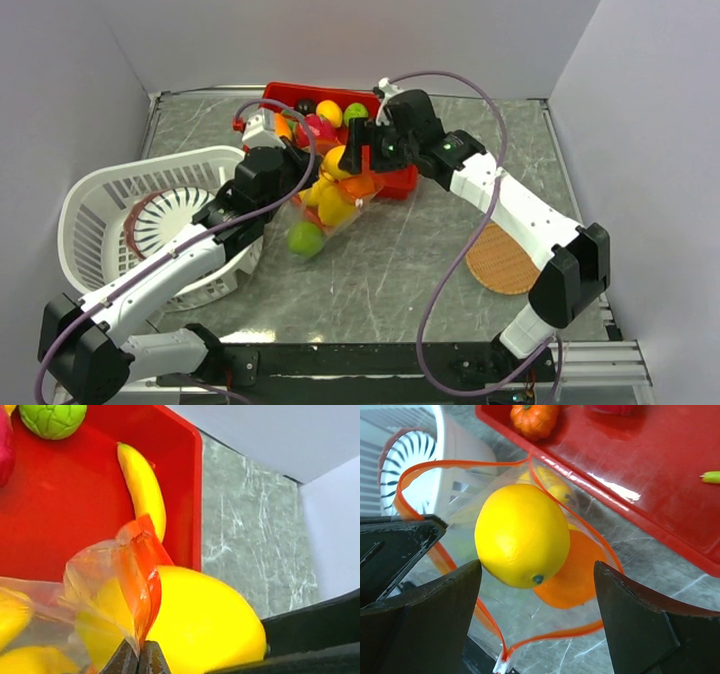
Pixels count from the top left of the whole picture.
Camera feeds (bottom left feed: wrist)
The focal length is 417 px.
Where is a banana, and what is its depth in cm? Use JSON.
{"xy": [141, 486], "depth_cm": 49.9}
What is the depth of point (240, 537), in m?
0.66
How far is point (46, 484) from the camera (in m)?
0.45
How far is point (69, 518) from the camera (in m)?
0.45
